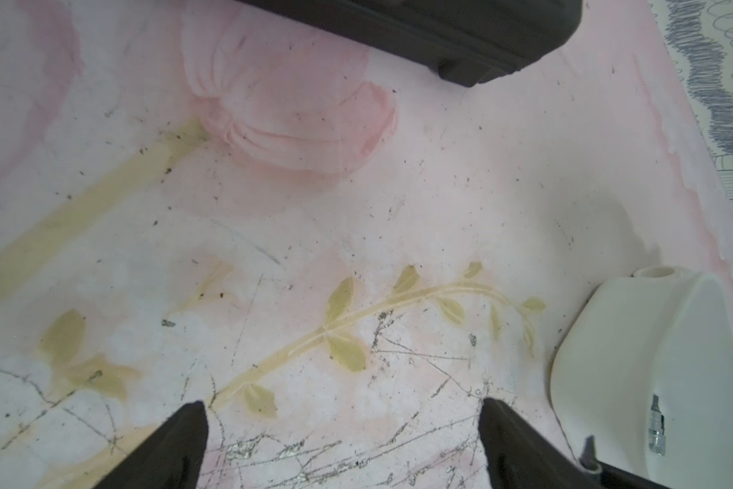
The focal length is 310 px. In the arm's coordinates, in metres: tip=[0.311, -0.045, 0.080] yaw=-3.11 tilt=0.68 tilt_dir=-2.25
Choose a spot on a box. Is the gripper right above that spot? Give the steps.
Box: at (651, 358)
Where the gripper would land: (283, 360)
Offset right in the picture ≈ 0.222 m
Offset up in the picture ≈ -0.016 m
Picture right, in the arm's axes = (cos(yaw), sin(yaw)) = (cos(-3.11), sin(-3.11)) = (-1.000, -0.032)
Picture up, in the arm's axes = (-sin(yaw), cos(yaw)) = (0.032, -1.000)
Move = offset right · picture right + offset up · picture up = 0.222 · (-1.000, -0.032) + (-0.016) · (0.032, -1.000) = (-0.223, 0.009) m
Goal = tip + move = (0.311, -0.045) + (-0.223, 0.009) = (0.088, -0.036) m
Distance to move = √((-0.223)² + 0.009²) = 0.223 m
Lined up (within 0.02 m)? 0.223 ≥ 0.02, so no
